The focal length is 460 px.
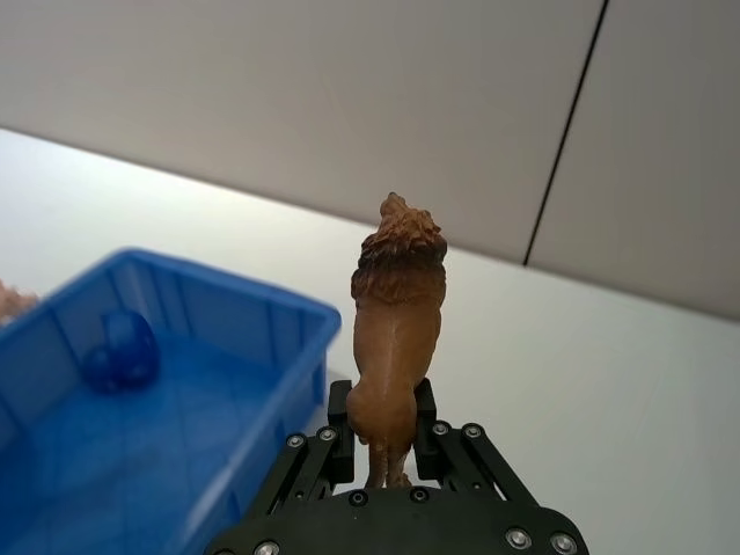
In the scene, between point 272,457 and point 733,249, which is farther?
point 733,249

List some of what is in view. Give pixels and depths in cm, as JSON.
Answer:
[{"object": "lion", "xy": [392, 336], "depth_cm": 15.7}]

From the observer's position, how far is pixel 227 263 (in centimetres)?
45.0

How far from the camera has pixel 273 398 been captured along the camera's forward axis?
0.778 ft

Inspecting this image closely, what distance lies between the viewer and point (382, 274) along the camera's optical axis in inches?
6.27

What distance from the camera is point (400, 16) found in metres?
0.398

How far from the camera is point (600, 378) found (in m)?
0.356

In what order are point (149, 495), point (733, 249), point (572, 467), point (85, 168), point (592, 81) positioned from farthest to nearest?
1. point (85, 168)
2. point (733, 249)
3. point (592, 81)
4. point (572, 467)
5. point (149, 495)

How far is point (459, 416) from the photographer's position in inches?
12.63

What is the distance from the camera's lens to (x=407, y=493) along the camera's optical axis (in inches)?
4.50

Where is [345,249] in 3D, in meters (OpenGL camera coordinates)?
(-0.025, 0.029, -0.477)

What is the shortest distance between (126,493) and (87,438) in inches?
1.97

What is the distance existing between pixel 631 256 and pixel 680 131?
0.118 meters

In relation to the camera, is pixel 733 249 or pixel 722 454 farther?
pixel 733 249

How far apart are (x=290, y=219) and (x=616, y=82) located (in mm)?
340

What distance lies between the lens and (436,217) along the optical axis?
0.490 metres

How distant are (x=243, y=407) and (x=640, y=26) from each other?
1.309 feet

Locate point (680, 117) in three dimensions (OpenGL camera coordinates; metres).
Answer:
(0.244, 0.126, -0.357)
